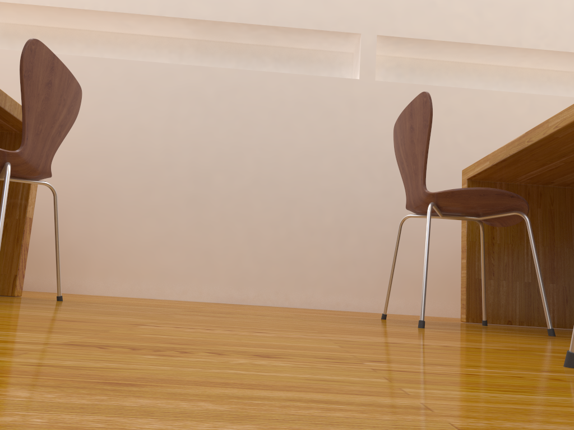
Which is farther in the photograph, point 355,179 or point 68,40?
point 68,40

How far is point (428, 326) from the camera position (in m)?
1.46

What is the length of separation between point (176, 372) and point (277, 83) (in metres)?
2.34

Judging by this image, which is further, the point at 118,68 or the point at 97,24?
the point at 97,24

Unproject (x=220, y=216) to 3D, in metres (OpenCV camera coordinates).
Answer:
(-0.33, 0.01, 2.47)

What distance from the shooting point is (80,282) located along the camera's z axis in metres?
2.39

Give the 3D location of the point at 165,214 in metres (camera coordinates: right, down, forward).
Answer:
(-0.60, 0.00, 2.46)

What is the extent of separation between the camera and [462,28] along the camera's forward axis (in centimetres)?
270

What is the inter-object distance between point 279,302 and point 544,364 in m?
1.84

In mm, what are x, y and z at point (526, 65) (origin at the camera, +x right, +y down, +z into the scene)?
(1396, -872, 2902)

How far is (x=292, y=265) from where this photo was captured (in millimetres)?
2458

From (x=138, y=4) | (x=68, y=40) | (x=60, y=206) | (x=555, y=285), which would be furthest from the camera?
(x=68, y=40)

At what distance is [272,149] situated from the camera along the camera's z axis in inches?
100

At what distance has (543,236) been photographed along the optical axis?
1.95 m

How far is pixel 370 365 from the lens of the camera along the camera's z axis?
52cm

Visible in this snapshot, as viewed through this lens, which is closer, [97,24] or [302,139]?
[302,139]

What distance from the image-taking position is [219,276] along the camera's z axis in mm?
2430

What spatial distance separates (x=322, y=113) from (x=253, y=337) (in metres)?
1.98

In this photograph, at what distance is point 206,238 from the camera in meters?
2.45

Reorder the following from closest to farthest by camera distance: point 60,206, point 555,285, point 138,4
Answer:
point 555,285
point 60,206
point 138,4

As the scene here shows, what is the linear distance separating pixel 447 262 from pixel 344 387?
2250 mm

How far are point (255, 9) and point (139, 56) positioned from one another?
0.71 meters

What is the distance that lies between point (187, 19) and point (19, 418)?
2.68 meters
